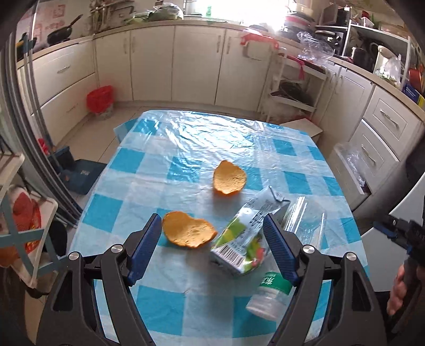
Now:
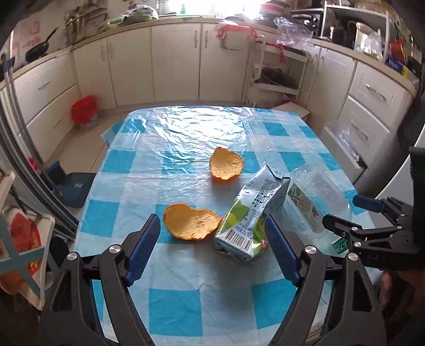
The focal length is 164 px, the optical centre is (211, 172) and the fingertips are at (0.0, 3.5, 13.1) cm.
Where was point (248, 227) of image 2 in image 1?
[242, 245]
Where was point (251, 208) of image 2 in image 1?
[248, 227]
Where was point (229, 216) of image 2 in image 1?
[226, 232]
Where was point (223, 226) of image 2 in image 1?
[219, 241]
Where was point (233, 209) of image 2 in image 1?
[230, 226]
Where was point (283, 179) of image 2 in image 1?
[282, 201]
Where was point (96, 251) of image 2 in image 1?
[96, 245]
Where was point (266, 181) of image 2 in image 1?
[267, 202]
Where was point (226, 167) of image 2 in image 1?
[229, 181]
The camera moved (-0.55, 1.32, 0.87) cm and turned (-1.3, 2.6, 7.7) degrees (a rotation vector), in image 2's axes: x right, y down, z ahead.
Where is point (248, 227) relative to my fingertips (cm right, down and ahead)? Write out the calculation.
In image 1: (242, 245)
Lens distortion: small
Without the rotation = (242, 245) rotated by (1.3, -2.6, -7.7) degrees = (243, 236)
Parallax in y = 236 - 227 = 9 px, too small to triangulate
Depth ≈ 15.4 cm
Right of the camera ≈ 3.7 cm
Down from the camera ≈ 5.5 cm
From the fingertips = (right, down, depth) - fingertips = (3.7, 5.5, 15.4) - (0.0, 3.5, 13.1) = (3.7, 2.0, 2.3) cm
Would closing now pinch that exact spot? no
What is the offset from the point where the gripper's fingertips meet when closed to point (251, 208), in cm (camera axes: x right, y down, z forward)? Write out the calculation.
In image 1: (248, 227)
Lens distortion: small
Without the rotation = (248, 227) rotated by (1.3, -2.6, -7.7) degrees = (247, 218)
Parallax in y = 218 - 208 = 10 px
Pixels from centre = 218 - 172 = 46 px
Depth = (focal length * move down - pixels from centre * move ahead) / parallax = (164 * 1.32 - 46 * 0.87) / 10 = (216.48 - 40.02) / 10 = 176.46 / 10 = 17.6 cm
Right of the camera ≈ 4.5 cm
Down from the camera ≈ 4.0 cm
From the fingertips = (right, down, depth) - fingertips = (4.5, 4.0, 17.6) - (0.0, 3.5, 13.1) = (4.5, 0.5, 4.5) cm
Would closing now pinch that exact spot? no
